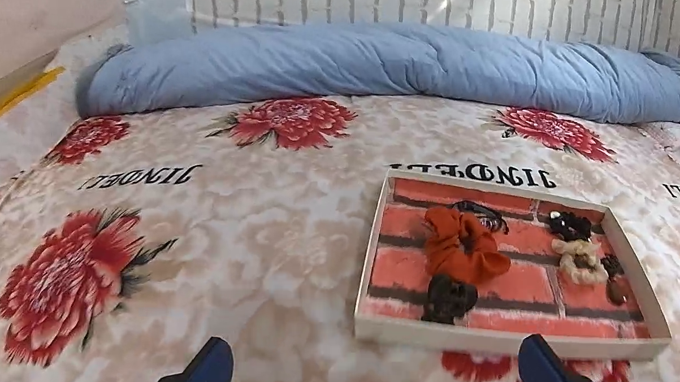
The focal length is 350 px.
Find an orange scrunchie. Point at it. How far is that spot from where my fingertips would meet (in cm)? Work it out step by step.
Where the fingertips would meet: pixel (373, 333), depth ≈ 13.1 cm
Orange scrunchie: pixel (459, 248), depth ≈ 34.9 cm
Ahead = object depth − fingertip depth = 34.9 − 13.1 = 21.8 cm
Right of the fingertips ≈ 8.8 cm
Down from the fingertips ≈ -2.9 cm
Distance = √(ahead² + right² + down²) = √(21.8² + 8.8² + (-2.9)²) = 23.7 cm
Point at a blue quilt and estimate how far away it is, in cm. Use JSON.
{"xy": [265, 62], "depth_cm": 72.0}
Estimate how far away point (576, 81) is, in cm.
74.6
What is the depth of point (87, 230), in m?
0.39
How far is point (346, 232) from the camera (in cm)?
40.7
